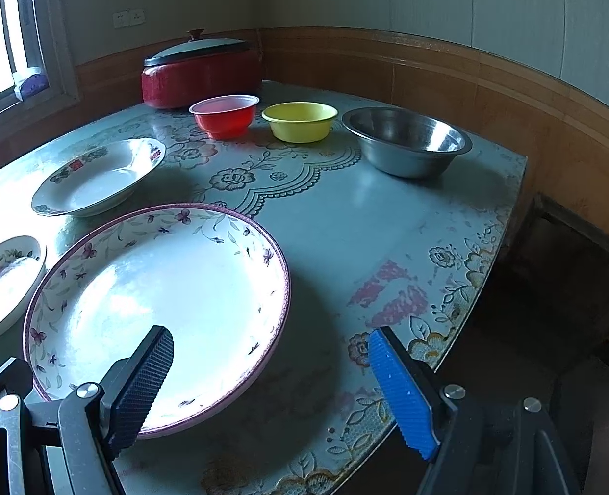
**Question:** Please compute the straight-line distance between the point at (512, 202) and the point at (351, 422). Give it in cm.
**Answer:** 35.4 cm

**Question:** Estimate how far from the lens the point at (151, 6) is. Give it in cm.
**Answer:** 98.8 cm

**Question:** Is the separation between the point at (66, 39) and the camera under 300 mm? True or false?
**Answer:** False

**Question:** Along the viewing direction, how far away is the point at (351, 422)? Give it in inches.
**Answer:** 6.1 in

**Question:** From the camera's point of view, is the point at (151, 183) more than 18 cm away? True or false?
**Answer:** True

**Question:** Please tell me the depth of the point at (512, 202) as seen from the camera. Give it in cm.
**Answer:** 33.7 cm

